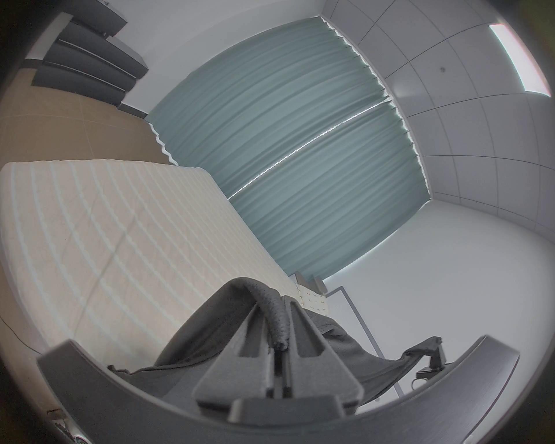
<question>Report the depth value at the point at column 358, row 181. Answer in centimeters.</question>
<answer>168.7 cm from the camera.</answer>
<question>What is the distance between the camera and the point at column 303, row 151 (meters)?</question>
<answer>Maybe 1.578 m.</answer>
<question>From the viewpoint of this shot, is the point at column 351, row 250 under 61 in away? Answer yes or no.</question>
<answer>No</answer>
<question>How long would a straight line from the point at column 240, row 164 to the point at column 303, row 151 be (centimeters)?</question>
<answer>About 73.2 cm, straight-line.</answer>
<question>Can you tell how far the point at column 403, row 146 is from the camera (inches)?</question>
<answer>61.2 in or so.</answer>
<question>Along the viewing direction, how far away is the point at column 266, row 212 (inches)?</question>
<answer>Close to 69.6 in.</answer>
